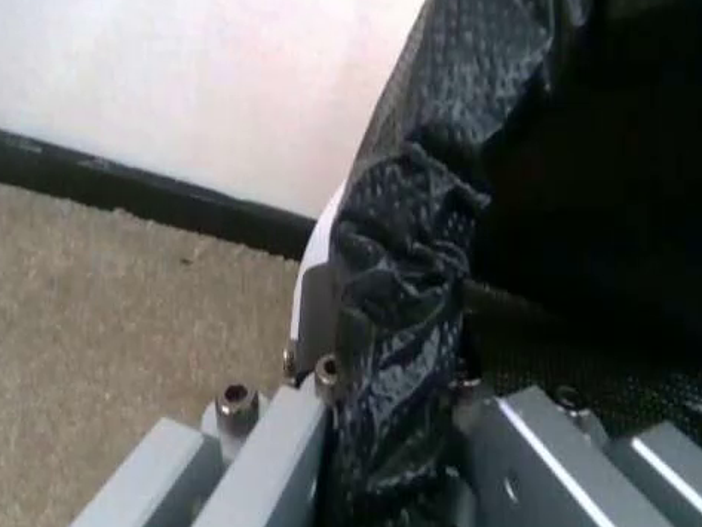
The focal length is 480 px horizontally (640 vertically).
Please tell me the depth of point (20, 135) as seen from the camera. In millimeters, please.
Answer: 440
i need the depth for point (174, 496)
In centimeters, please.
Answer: 7.2
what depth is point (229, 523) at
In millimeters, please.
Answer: 65
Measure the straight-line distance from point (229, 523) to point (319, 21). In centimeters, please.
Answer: 34.9
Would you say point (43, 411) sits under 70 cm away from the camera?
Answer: Yes
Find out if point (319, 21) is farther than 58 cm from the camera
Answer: No
